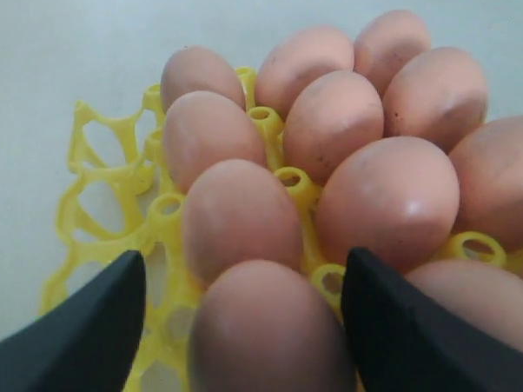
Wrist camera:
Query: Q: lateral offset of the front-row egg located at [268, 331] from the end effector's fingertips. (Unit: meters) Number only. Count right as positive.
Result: 0.004
